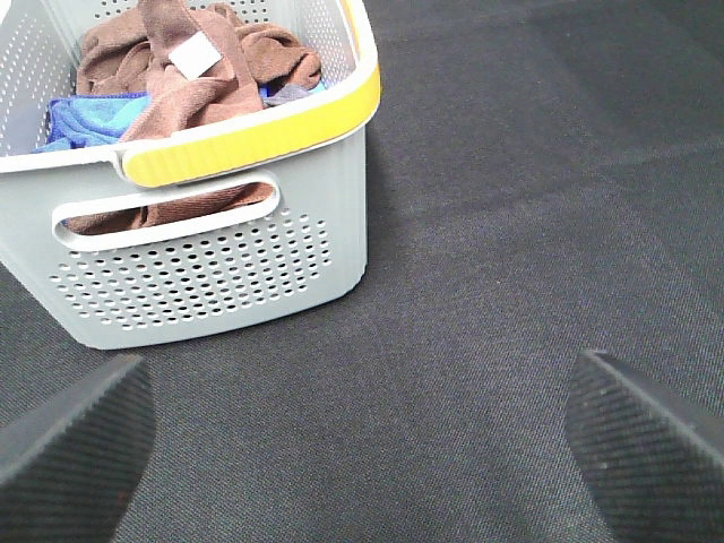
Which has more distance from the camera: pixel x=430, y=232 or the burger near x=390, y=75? Not found
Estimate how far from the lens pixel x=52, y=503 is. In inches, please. 3.3
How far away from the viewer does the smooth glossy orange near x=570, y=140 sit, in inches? Not in frame
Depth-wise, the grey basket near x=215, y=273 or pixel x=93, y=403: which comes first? pixel x=93, y=403
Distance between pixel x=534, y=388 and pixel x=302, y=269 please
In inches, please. 7.0
